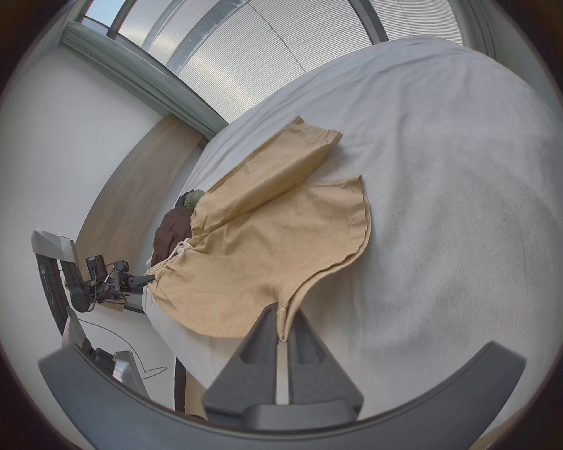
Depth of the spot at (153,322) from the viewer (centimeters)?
41.8 centimeters
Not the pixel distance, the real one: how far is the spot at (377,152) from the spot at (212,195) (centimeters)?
44.2 centimeters
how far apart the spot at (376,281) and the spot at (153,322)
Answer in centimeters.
73.2 centimeters
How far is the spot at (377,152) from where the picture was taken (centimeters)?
19.3 centimeters
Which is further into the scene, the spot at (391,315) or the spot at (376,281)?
the spot at (376,281)
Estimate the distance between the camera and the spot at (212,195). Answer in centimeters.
44.9 centimeters
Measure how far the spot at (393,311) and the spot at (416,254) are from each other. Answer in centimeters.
6.1 centimeters
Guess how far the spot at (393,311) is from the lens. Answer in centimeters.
11.3 centimeters
